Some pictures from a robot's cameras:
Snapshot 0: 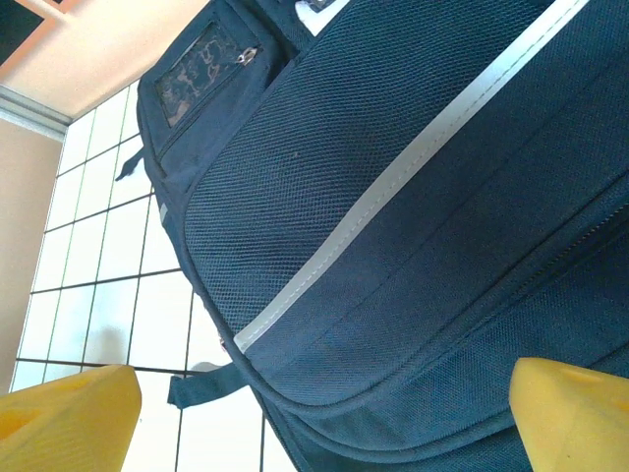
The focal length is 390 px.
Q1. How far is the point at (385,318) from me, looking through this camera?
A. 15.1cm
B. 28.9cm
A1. A

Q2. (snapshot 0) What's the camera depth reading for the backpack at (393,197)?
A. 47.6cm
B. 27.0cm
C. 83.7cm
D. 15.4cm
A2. D

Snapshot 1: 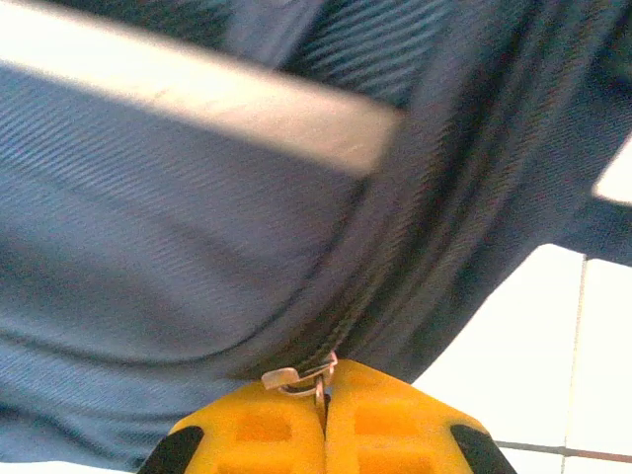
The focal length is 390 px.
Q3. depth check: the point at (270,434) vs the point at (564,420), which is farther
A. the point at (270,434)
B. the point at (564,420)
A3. B

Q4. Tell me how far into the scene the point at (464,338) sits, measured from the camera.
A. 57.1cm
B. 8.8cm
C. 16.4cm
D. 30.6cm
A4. C

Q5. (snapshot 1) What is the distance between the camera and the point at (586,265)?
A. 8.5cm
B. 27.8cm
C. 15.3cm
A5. C

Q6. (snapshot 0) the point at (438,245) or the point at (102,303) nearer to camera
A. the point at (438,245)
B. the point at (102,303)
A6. A

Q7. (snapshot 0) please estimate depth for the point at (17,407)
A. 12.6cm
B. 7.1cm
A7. B

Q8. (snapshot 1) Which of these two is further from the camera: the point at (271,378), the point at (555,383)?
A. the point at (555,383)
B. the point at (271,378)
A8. A

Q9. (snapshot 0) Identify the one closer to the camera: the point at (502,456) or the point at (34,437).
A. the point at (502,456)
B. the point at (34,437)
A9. B

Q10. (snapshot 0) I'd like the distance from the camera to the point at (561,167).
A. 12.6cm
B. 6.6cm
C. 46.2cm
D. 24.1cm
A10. A

